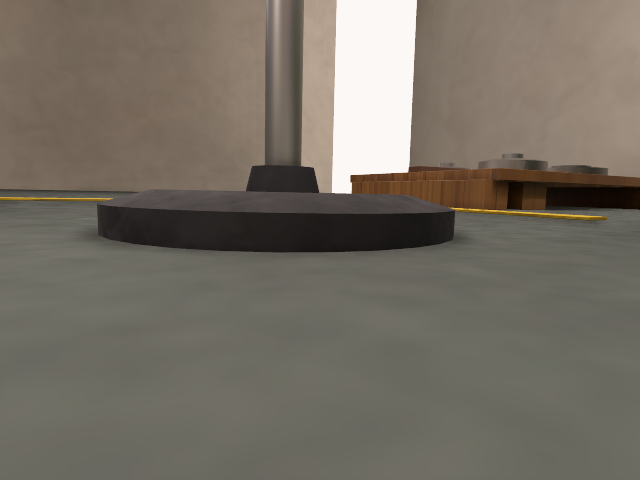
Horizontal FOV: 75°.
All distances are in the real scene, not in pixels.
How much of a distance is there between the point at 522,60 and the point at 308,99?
4.57 metres

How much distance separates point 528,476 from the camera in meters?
0.09

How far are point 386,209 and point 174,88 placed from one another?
740.6 centimetres

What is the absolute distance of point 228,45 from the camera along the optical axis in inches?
287.91

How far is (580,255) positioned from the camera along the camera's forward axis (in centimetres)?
45.0

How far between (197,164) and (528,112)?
5226 mm

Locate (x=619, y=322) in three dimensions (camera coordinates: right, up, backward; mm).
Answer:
(150, -41, -210)

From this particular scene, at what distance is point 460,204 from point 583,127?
2671mm

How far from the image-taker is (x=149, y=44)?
6735 mm

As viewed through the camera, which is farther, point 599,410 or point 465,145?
point 465,145

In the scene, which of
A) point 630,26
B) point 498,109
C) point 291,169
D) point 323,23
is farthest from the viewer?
point 323,23

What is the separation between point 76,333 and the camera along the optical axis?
0.581ft

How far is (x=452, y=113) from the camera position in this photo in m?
5.14

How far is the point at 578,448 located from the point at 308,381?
7.6cm

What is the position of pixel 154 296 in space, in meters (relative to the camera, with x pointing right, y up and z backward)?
(-0.095, -0.032, -0.240)

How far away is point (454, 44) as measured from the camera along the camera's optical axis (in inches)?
199.70

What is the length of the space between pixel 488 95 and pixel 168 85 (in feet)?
16.49

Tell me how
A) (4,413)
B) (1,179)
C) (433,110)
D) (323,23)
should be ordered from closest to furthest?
(4,413), (433,110), (1,179), (323,23)

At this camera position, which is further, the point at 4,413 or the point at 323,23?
the point at 323,23

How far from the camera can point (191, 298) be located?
238mm

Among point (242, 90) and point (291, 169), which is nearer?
point (291, 169)

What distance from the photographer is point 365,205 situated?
471 mm

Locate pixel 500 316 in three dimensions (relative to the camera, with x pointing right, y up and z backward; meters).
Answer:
(0.093, -0.039, -0.216)
